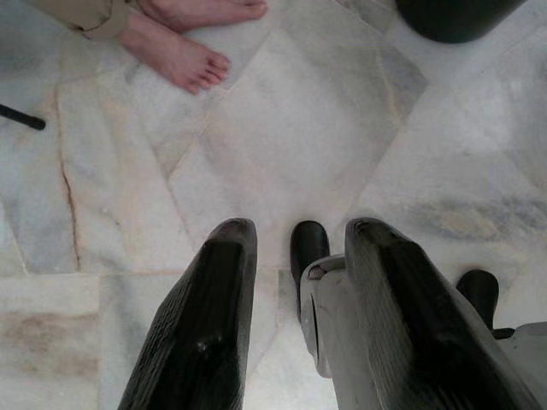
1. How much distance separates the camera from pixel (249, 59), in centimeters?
Depth: 70.9 centimeters.
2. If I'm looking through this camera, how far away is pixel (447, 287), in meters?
Estimated at 0.065 meters.
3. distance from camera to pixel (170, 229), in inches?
Approximately 26.7 inches.
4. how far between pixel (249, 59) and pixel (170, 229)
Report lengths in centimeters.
I'd say 37.9 centimeters.
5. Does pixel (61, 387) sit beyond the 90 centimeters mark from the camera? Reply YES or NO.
NO
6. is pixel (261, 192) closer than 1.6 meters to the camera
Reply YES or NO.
YES
